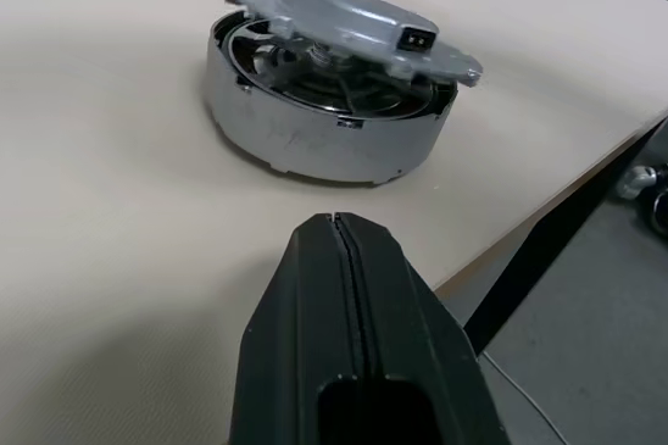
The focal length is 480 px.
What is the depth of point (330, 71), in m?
0.150
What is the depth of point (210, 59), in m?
0.162
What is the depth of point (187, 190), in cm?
14.2
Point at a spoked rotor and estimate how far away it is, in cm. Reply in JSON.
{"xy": [330, 78], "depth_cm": 14.9}
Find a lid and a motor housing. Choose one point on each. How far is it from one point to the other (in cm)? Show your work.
Lid: pixel (348, 23), depth ≈ 15.0 cm
Motor housing: pixel (318, 133), depth ≈ 14.1 cm
Gap across the image ≈ 3.7 cm
Depth gap = 15.0 - 14.1 = 0.9 cm
Total distance = √(gap across the image² + depth gap²) = √(3.7² + 0.9²) = 3.8 cm
